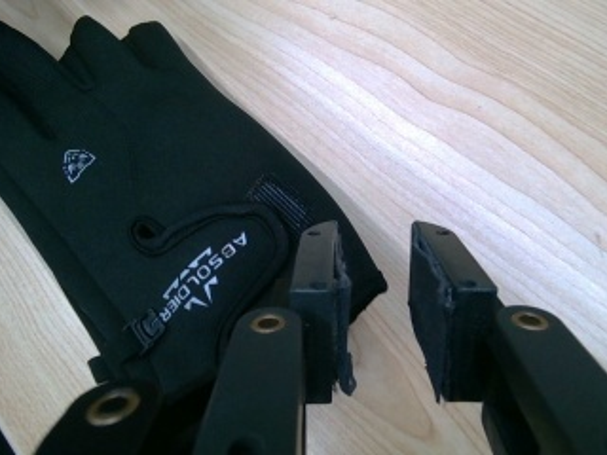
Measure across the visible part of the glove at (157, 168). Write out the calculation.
Physical span ≈ 10.0 cm
Edge pixels: (33, 239), (247, 117)
Apparent span = √((247 − 33)² + (239 − 117)²) = 246 px
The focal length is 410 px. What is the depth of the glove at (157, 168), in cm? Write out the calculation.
Depth = focal length × physical span / apparent span = 410 × 10.0 / 246 = 16.7 cm
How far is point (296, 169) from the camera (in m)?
0.159
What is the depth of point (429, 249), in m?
0.088
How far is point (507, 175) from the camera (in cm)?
18.0
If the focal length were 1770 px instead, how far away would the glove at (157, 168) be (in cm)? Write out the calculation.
Depth = focal length × physical span / apparent span = 1770 × 10.0 / 246 = 72.0 cm
